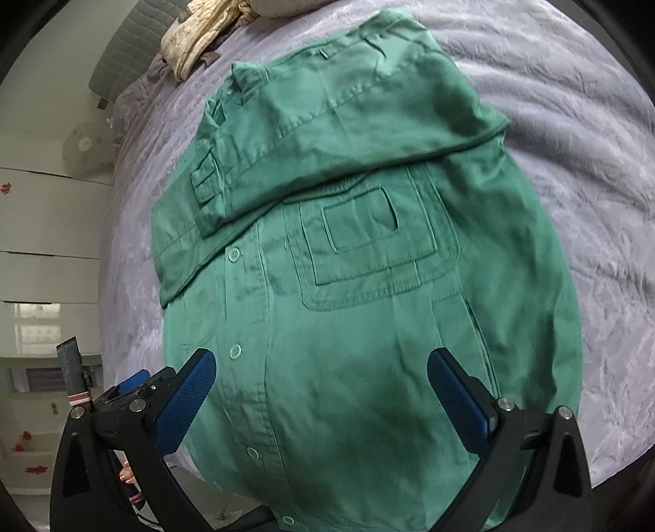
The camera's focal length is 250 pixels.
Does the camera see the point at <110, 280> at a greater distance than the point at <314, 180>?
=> Yes
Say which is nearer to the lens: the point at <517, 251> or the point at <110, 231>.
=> The point at <517, 251>
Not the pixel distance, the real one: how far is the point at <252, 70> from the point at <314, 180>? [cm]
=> 22.4 centimetres
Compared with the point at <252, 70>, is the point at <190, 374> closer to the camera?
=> Yes
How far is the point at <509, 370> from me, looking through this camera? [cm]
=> 10.3 centimetres
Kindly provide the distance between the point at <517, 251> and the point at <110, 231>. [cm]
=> 108.4 centimetres
